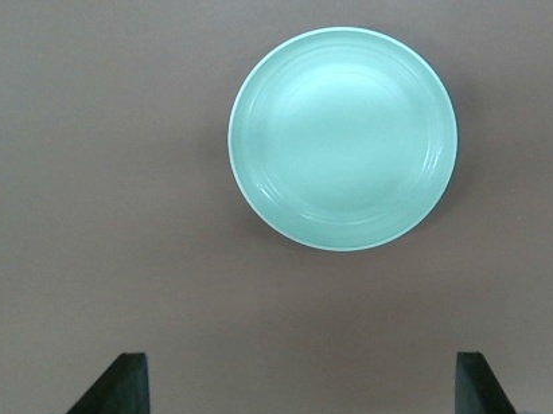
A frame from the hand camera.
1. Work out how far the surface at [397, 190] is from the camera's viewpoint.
46.8 cm.
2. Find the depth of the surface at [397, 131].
45.4 cm.
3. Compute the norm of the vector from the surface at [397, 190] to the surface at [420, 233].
5.1 cm.
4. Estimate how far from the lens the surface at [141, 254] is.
52.6 cm.
